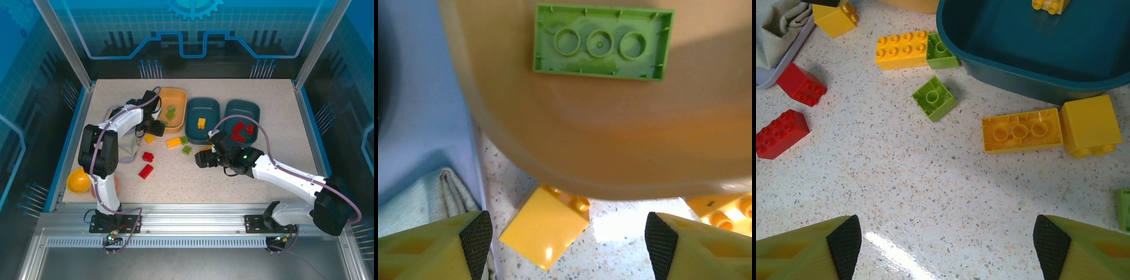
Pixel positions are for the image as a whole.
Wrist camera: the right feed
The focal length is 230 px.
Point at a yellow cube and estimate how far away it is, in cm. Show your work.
Position in the image: (1090, 124)
Endpoints: (1085, 99), (1095, 154)
Apparent span = sqrt((1095 - 1085)^2 + (154 - 99)^2) = 56 px
Physical span ≈ 4.5 cm
Depth = focal length * physical span / apparent span = 230 * 4.5 / 56 = 18.5 cm
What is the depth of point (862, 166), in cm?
25.4
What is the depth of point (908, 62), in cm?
25.2
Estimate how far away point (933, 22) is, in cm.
26.7
